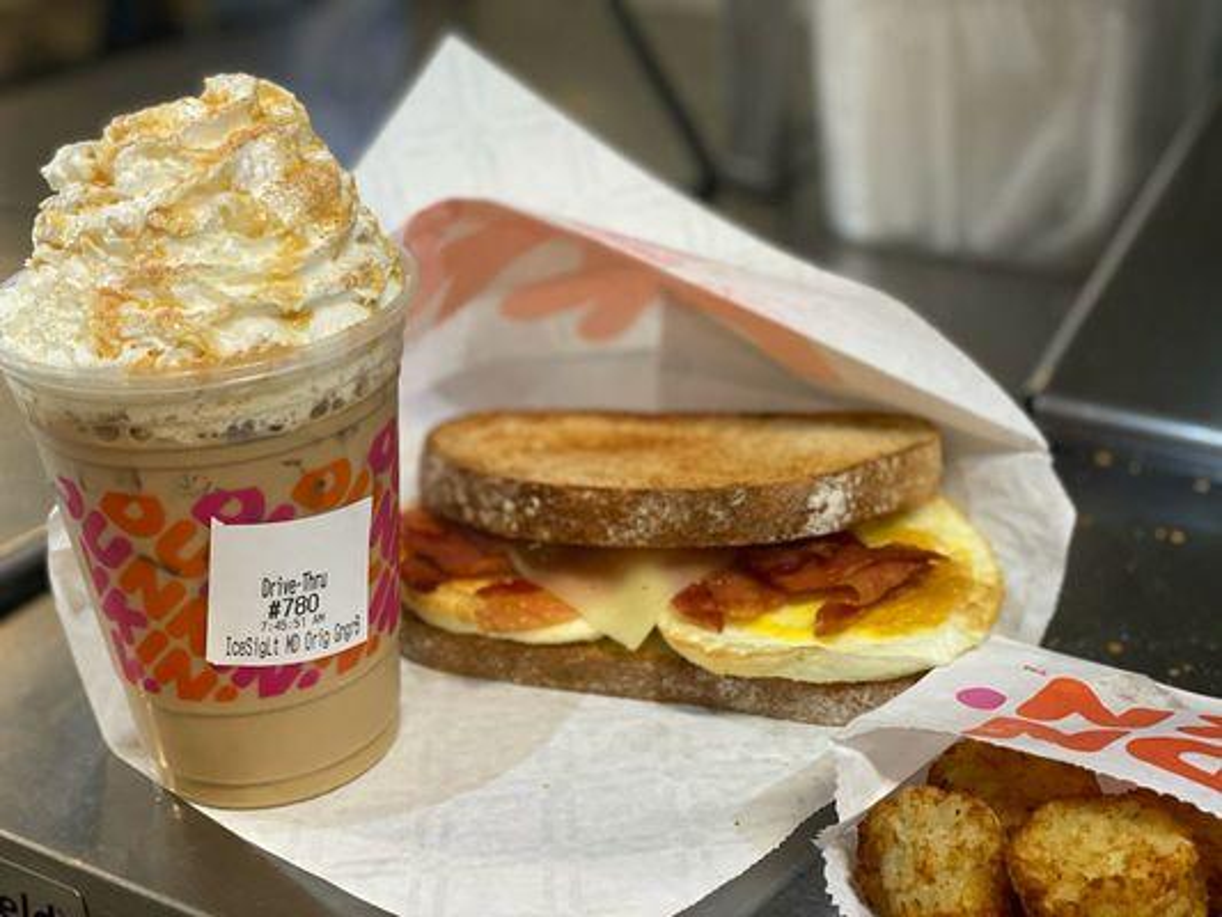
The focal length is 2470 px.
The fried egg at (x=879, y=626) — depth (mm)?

557 millimetres

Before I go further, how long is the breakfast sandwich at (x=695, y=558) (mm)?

141 millimetres

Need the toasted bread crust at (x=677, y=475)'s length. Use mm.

125 millimetres

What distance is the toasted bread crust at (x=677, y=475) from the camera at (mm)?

586 millimetres

